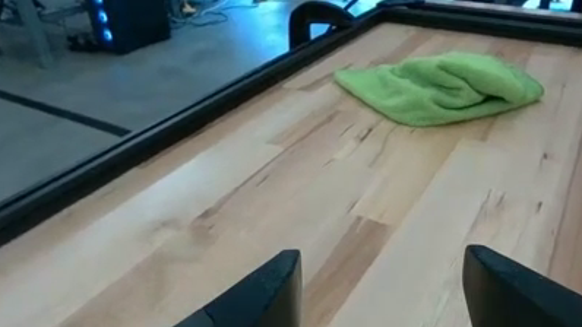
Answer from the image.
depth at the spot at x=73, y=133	239 centimeters
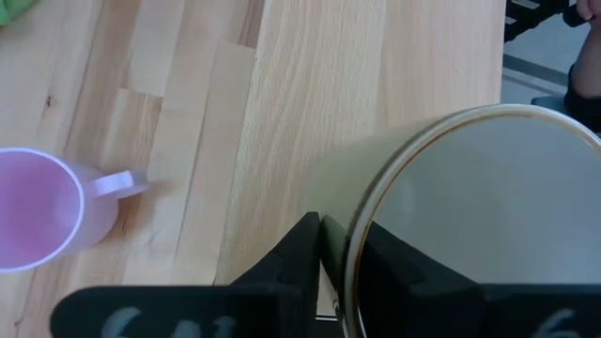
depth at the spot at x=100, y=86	31 centimeters
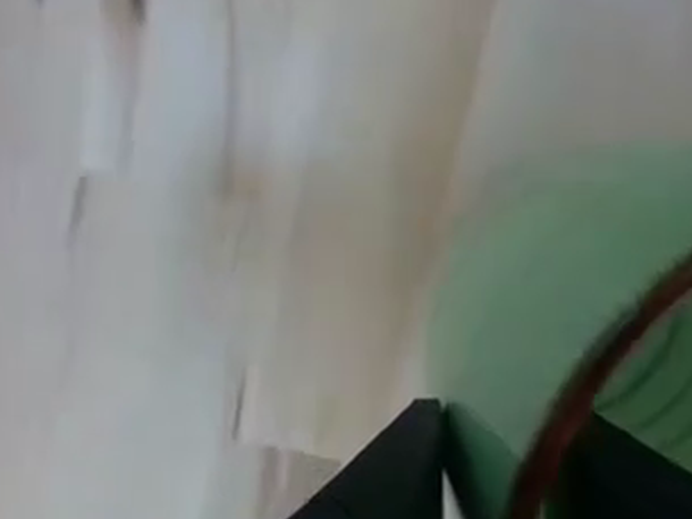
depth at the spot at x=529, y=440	8 centimeters
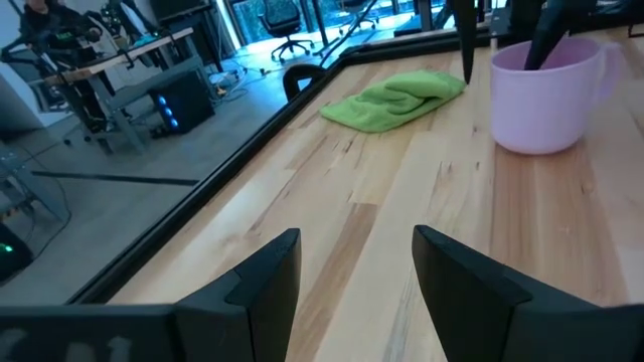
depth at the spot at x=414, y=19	238 centimeters
